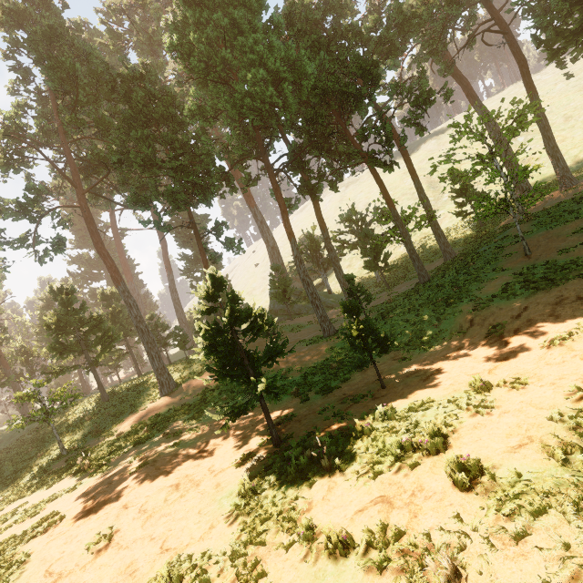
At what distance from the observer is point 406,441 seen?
6.74 meters

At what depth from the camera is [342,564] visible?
474 centimetres

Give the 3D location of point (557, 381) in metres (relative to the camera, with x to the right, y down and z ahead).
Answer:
(6.15, 2.08, 6.75)

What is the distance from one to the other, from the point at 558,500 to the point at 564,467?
61cm

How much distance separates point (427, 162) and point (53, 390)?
7706 centimetres

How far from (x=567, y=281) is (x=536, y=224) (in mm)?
9187

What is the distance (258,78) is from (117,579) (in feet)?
68.1

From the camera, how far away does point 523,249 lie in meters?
17.7

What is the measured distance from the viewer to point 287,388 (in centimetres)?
1566

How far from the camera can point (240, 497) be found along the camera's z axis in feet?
25.1

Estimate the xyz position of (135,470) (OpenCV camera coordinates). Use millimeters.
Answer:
(-6054, 6937, 11297)

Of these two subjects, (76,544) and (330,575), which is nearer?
(330,575)

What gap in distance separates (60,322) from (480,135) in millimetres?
37281

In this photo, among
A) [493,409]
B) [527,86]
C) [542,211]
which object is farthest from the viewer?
[527,86]

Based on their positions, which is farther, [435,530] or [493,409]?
[493,409]

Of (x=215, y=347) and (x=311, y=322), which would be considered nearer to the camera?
(x=215, y=347)

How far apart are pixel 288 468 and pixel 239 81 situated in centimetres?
2281

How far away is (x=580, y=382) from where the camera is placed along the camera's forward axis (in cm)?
634

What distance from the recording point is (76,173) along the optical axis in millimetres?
23109

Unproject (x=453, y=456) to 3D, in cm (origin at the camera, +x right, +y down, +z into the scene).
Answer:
(298, 304, 537)

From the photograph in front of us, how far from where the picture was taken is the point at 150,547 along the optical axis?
22.8ft

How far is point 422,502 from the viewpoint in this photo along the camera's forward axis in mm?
5203

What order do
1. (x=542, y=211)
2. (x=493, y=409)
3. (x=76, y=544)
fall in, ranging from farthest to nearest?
1. (x=542, y=211)
2. (x=76, y=544)
3. (x=493, y=409)
